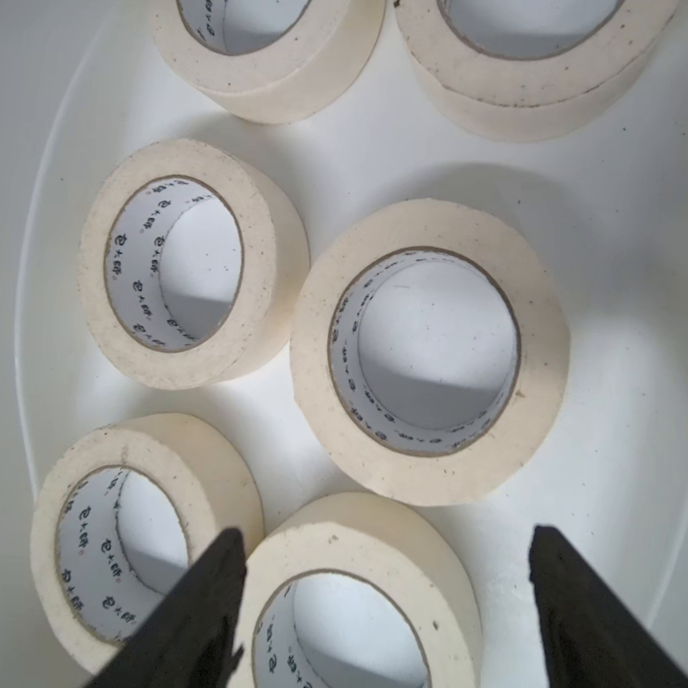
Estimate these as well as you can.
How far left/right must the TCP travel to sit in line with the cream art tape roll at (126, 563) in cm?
15.4 centimeters left

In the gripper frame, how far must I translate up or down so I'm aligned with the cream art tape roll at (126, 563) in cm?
15.6 centimeters down

